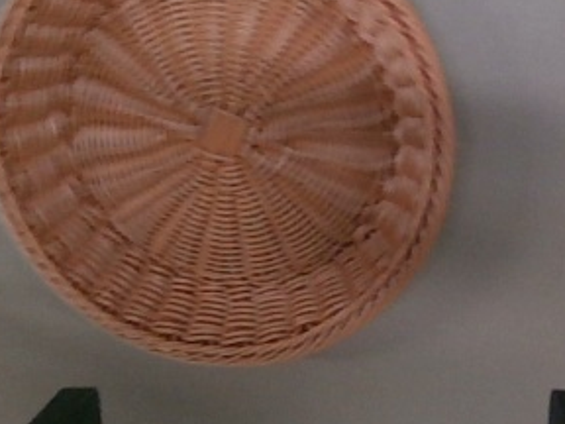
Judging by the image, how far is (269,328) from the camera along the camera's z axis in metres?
0.517

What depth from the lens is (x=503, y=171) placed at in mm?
495

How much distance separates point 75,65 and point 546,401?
0.401 meters

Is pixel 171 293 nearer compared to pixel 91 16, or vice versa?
pixel 91 16

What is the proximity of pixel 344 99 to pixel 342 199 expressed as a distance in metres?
0.067

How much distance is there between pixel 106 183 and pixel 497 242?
0.270 metres

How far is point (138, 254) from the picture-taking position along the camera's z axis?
54.7 centimetres

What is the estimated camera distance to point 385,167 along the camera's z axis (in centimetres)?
49.4

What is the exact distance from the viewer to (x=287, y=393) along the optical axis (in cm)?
57.8

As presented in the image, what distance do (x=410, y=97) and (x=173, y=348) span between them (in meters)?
0.225

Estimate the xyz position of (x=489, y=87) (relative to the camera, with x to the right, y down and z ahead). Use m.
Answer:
(0.135, -0.081, 0.479)

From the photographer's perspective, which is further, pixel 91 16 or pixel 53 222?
pixel 53 222

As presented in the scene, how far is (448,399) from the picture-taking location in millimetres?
554

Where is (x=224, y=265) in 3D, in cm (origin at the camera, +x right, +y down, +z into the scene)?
(-3.8, 3.6, 53.9)

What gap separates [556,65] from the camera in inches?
18.37

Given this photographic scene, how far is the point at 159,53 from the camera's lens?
503 mm

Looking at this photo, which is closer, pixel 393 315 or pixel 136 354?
pixel 393 315
